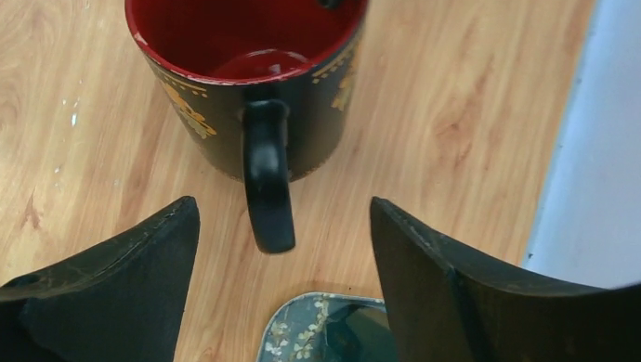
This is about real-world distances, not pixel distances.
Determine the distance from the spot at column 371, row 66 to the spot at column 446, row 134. 4.4 inches
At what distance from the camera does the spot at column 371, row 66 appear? 14.5 inches
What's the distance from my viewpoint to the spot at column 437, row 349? 3.7 inches
